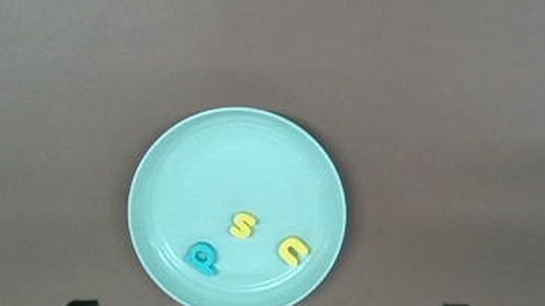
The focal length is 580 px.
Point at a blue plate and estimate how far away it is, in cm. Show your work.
Pixel: (229, 164)
Opposite edges: (129, 213), (345, 213)
Size in the image = 345 - 129 = 216 px
Physical size: about 19.7 cm
Depth = focal length * physical size / size in the image = 580 * 19.7 / 216 = 52.9 cm
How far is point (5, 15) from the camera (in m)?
0.533
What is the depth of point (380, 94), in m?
0.538
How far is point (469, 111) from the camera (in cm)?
53.9
